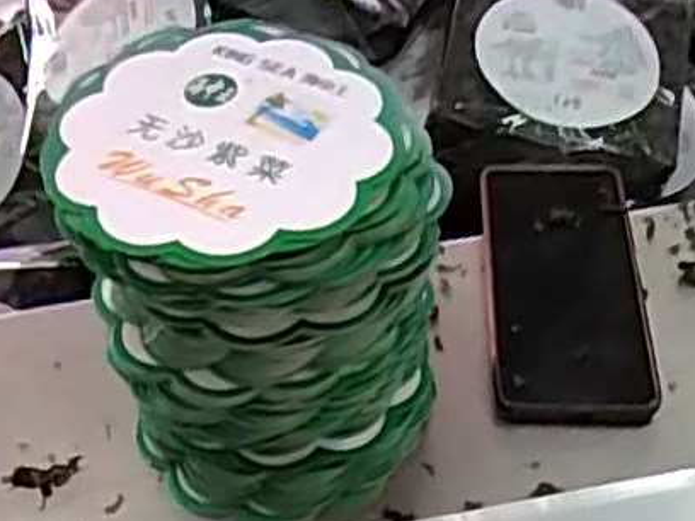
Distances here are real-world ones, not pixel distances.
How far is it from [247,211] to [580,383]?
0.202 meters

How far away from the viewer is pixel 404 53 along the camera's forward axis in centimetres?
93.5

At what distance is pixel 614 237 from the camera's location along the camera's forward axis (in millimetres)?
585

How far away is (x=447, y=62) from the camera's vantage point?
918mm

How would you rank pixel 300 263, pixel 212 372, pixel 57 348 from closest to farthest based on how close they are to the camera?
pixel 300 263 → pixel 212 372 → pixel 57 348

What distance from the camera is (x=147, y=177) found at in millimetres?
425

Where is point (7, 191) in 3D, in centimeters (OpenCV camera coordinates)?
(-30.6, -6.2, 100.9)

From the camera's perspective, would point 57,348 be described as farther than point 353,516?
Yes

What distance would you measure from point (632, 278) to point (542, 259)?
46mm

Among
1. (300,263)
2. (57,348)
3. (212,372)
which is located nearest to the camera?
(300,263)

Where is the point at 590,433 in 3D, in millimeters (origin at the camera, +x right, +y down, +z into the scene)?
(112, 80, 521)

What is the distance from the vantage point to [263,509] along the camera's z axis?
0.496 metres

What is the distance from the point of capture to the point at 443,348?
1.835 feet

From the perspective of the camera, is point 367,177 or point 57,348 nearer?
point 367,177

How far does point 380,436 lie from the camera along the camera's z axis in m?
0.498

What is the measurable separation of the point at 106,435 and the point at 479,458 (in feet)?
0.583

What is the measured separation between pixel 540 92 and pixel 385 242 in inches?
19.96

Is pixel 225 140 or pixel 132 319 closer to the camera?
pixel 225 140

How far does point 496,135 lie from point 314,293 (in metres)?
0.496

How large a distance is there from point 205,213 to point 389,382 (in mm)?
126

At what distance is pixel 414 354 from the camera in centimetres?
51.0

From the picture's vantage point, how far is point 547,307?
0.558 m

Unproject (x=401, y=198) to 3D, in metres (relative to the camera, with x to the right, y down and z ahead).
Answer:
(0.020, -0.023, 0.423)
